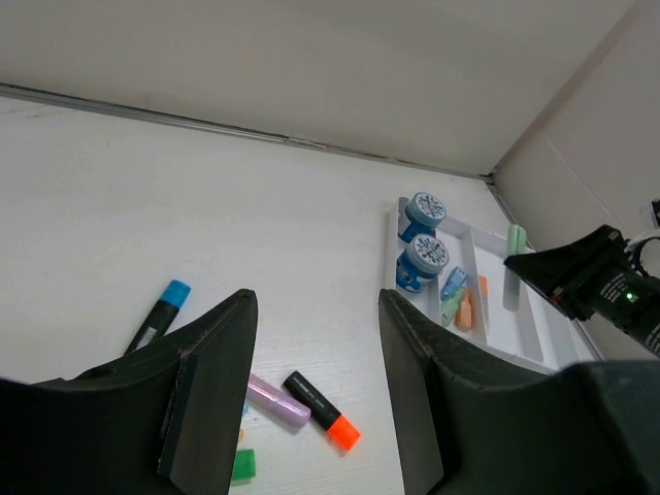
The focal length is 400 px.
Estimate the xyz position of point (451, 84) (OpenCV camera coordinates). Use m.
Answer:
(0.229, -0.328, 0.777)

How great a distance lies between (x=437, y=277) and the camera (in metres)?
0.63

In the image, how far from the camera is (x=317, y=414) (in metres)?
0.44

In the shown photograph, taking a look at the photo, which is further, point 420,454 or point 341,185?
point 341,185

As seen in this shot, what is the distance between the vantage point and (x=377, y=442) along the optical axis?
0.47 m

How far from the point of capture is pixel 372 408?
490 mm

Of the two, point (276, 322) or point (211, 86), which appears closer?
point (276, 322)

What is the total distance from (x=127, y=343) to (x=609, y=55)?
0.98 m

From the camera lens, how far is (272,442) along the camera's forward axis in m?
0.42

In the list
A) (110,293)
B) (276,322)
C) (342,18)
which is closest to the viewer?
(110,293)

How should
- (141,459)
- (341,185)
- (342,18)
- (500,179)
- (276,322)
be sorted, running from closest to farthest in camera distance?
(141,459)
(276,322)
(342,18)
(341,185)
(500,179)

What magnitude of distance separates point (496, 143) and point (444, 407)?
1.00m

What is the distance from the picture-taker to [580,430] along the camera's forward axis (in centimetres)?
3.4

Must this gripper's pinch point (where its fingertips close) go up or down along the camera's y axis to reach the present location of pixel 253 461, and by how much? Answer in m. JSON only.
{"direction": "down", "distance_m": 0.187}

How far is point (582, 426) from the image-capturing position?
3.4 cm

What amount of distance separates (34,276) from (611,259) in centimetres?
61.0

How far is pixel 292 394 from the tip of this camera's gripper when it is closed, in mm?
340

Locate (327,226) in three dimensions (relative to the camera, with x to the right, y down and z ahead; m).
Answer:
(-0.009, -0.044, 0.656)

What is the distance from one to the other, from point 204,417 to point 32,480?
1.86 inches

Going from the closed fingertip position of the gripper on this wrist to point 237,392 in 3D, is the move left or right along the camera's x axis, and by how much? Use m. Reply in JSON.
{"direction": "left", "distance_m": 0.022}

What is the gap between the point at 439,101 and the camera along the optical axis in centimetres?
80.5

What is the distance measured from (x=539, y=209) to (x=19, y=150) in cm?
97.2

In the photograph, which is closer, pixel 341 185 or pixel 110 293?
pixel 110 293

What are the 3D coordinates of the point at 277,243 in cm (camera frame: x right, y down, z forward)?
(-8.0, -1.4, 59.0)

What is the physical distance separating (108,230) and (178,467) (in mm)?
491

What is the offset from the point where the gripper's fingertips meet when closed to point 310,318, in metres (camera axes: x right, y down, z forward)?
(-0.023, 0.069, 0.385)

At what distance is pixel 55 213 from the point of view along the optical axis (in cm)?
48.0
